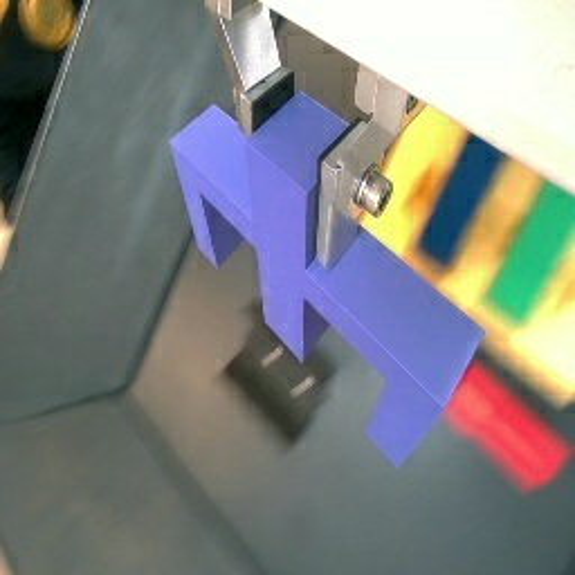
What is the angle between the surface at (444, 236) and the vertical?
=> 86°
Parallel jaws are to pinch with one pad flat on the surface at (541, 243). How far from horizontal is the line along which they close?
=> 89°
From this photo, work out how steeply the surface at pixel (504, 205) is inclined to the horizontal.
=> 2°
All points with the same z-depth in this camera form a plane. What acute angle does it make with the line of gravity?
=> 68°
